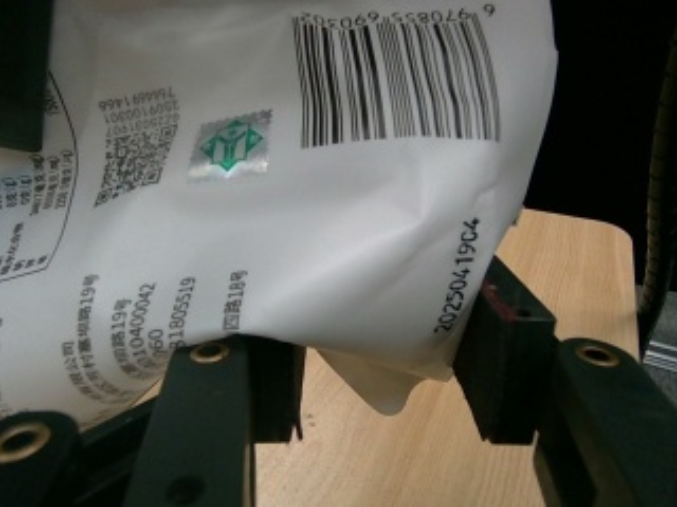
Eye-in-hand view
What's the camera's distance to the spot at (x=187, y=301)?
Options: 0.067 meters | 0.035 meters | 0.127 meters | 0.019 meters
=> 0.067 meters
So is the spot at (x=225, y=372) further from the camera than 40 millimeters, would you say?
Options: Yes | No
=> Yes
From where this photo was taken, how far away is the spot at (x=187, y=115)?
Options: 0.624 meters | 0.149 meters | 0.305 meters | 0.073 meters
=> 0.073 meters
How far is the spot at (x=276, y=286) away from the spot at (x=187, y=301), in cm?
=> 1.4 centimeters
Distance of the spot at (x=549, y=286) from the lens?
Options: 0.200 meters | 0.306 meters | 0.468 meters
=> 0.306 meters
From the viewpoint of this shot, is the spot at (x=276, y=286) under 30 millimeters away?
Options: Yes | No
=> No
